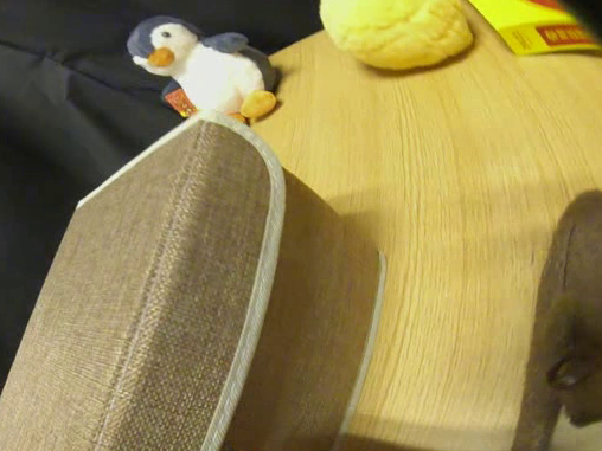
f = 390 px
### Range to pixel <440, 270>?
261 millimetres

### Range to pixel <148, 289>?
127 millimetres

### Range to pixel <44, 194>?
741 millimetres

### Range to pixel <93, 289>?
165 millimetres

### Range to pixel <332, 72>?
473 millimetres

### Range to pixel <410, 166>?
325 millimetres

